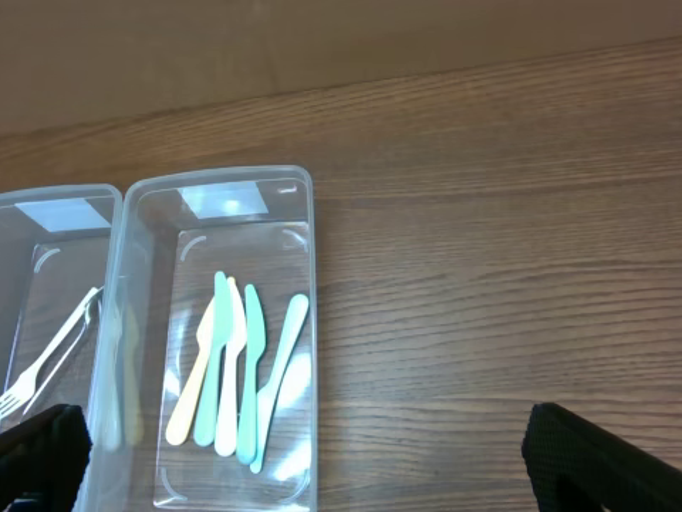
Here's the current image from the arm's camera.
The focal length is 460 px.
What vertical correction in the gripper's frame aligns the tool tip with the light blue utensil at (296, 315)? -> down: 181 mm
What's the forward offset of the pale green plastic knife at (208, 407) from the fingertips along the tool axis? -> roughly 278 mm
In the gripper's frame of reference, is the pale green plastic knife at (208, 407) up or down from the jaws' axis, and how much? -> down: 255 mm
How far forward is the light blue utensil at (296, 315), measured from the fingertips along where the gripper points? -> roughly 332 mm
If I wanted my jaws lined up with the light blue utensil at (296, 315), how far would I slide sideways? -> left: 6 mm
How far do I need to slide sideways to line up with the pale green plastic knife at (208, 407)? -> left: 93 mm
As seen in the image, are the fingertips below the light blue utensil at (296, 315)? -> yes
